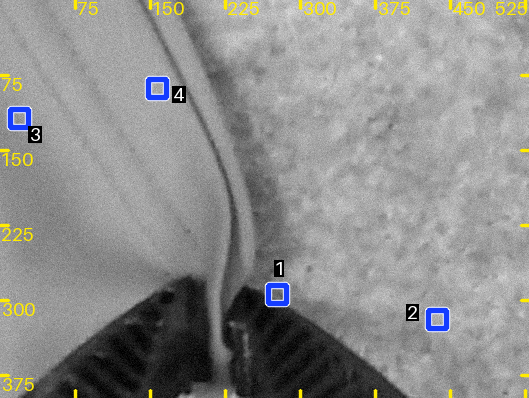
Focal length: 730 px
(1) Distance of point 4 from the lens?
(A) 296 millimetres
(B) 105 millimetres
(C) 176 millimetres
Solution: B
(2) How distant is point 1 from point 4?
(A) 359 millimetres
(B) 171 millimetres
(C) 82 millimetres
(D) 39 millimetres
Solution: D
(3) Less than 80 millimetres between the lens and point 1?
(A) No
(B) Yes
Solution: A
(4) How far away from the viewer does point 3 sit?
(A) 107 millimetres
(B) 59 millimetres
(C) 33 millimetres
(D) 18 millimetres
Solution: A
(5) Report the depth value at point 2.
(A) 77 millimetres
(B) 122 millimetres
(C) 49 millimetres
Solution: B
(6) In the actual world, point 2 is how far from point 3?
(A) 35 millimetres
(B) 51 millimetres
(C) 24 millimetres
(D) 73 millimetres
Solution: D
